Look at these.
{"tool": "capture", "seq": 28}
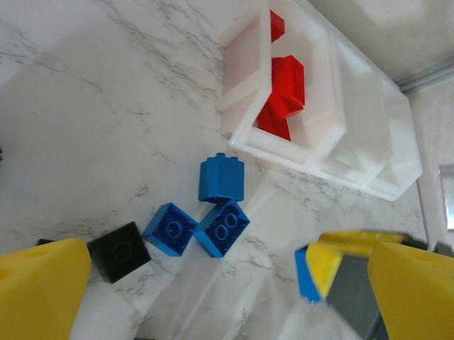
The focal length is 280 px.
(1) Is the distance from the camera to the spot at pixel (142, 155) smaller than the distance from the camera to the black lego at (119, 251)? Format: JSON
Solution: {"value": false}
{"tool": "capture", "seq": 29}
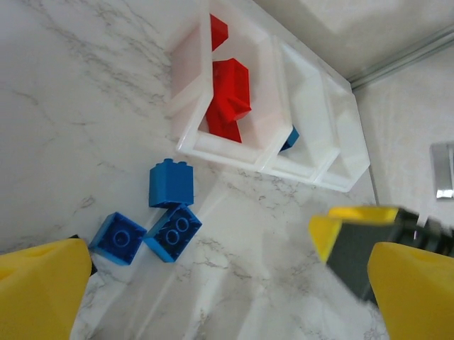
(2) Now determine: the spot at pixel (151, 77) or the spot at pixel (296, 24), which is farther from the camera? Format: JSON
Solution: {"value": "spot at pixel (296, 24)"}
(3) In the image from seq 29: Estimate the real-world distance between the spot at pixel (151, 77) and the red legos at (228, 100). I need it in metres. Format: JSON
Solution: {"value_m": 0.091}
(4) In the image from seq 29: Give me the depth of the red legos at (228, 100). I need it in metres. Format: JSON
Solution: {"value_m": 0.311}
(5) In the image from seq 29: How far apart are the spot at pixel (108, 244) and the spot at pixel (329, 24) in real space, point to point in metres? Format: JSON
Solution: {"value_m": 0.645}
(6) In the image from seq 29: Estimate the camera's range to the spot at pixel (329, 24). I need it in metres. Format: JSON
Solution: {"value_m": 0.618}
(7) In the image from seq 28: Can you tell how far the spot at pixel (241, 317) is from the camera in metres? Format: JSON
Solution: {"value_m": 0.265}
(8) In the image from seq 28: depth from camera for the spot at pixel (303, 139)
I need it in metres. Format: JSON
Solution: {"value_m": 0.339}
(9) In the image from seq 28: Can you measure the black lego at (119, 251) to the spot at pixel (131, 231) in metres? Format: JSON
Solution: {"value_m": 0.015}
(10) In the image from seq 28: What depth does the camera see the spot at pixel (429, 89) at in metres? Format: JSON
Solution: {"value_m": 0.723}
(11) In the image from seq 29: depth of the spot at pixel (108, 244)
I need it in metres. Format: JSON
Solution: {"value_m": 0.215}
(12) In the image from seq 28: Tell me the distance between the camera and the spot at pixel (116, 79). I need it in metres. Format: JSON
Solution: {"value_m": 0.246}
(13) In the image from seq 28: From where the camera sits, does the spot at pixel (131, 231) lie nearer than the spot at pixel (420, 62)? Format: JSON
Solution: {"value": true}
